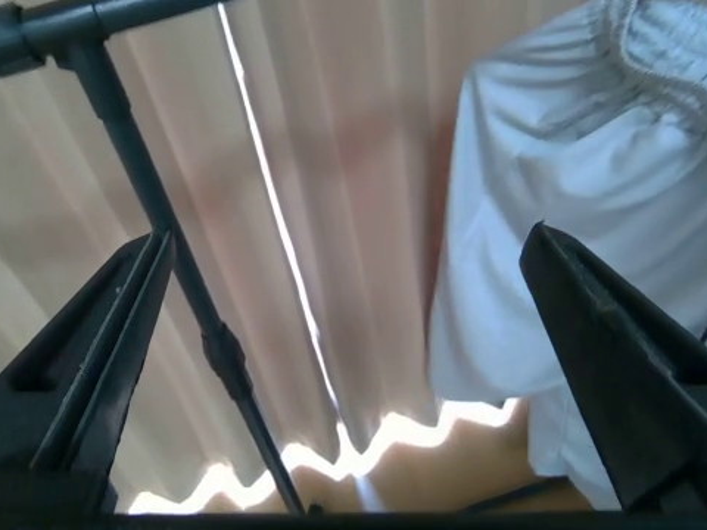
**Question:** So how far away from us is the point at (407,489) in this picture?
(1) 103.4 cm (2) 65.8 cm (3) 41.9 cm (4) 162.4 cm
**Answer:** 1

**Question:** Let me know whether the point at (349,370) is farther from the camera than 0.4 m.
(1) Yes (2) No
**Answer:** 1

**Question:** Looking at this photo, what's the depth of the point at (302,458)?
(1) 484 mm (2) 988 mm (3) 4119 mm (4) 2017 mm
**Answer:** 2

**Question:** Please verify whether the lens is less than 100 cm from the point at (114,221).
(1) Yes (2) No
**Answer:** 1

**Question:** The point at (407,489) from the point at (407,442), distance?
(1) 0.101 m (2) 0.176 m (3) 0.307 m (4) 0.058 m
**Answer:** 1

